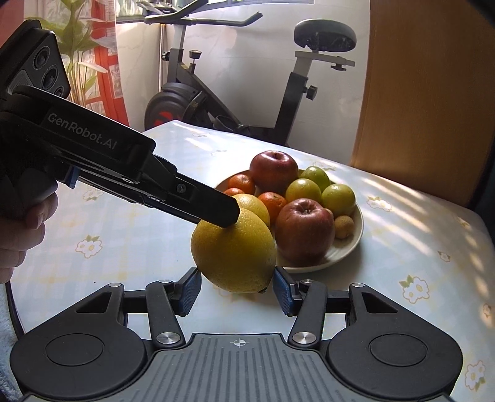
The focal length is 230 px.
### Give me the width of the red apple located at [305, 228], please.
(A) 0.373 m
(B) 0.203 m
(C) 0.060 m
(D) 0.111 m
C

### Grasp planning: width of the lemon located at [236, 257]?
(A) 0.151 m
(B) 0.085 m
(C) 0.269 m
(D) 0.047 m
D

